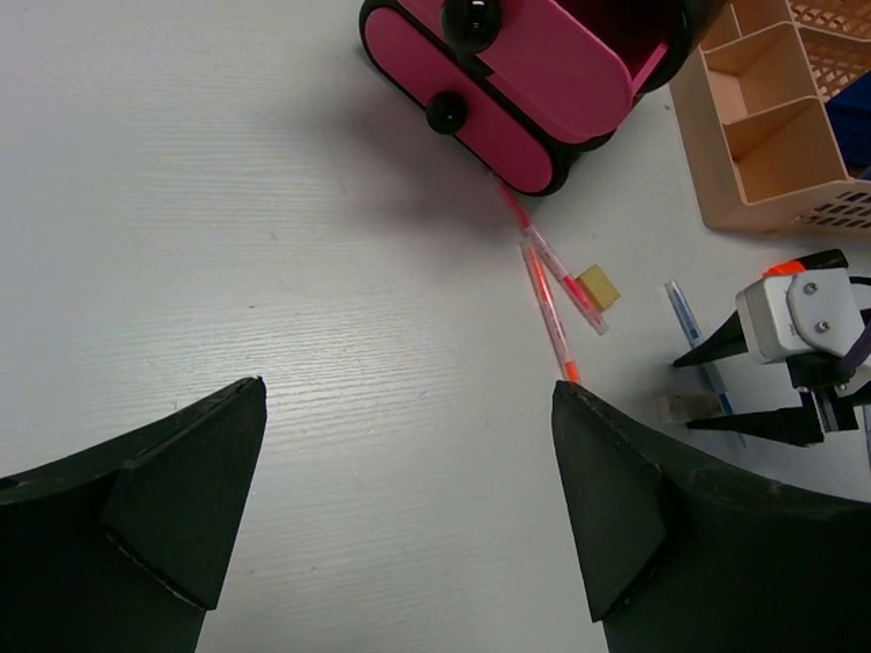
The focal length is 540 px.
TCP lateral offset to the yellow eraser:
Right 13.8 centimetres
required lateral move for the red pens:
Right
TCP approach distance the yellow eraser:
20.8 centimetres
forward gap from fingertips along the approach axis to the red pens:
18.9 centimetres
